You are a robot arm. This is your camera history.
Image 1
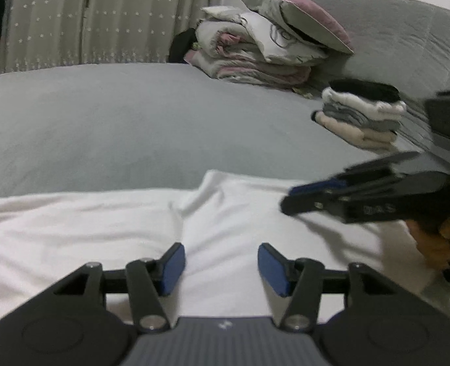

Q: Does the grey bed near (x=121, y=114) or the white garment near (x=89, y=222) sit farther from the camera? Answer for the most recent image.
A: The grey bed.
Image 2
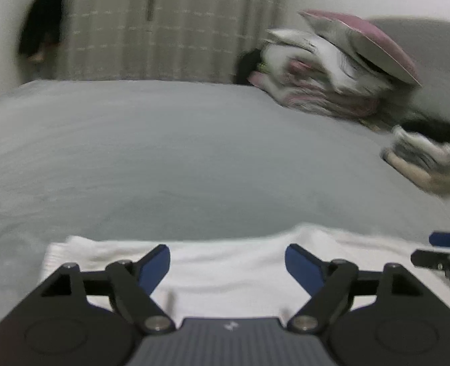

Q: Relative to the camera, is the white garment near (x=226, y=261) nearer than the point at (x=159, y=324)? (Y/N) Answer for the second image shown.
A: N.
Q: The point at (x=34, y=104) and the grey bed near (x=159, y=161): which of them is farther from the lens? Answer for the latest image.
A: The point at (x=34, y=104).
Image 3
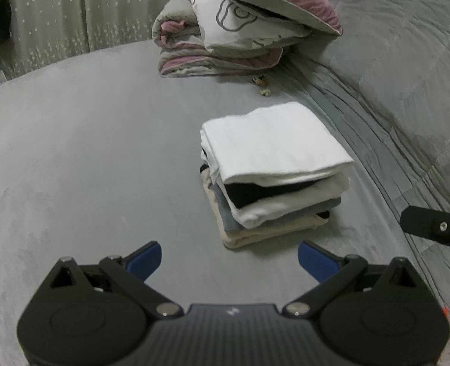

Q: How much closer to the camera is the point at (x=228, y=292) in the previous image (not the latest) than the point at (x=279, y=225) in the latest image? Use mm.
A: 132 millimetres.
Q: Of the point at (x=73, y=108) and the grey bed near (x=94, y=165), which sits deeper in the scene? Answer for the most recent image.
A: The point at (x=73, y=108).
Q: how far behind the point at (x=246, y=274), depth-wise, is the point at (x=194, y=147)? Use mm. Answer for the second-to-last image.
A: 256 millimetres.
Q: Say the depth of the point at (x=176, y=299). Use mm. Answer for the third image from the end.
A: 129 millimetres.
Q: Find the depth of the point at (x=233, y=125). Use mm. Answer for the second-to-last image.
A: 621 millimetres.
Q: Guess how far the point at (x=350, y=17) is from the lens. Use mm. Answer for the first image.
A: 902 millimetres.
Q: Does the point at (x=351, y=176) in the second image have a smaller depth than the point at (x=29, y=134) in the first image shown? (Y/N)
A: N.
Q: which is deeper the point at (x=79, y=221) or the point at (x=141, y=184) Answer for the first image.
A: The point at (x=141, y=184).
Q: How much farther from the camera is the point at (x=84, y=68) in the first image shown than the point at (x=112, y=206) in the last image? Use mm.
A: 589 millimetres.
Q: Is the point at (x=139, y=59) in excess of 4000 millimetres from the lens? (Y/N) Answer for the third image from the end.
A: N.
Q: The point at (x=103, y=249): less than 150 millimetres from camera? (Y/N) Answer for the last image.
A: N.
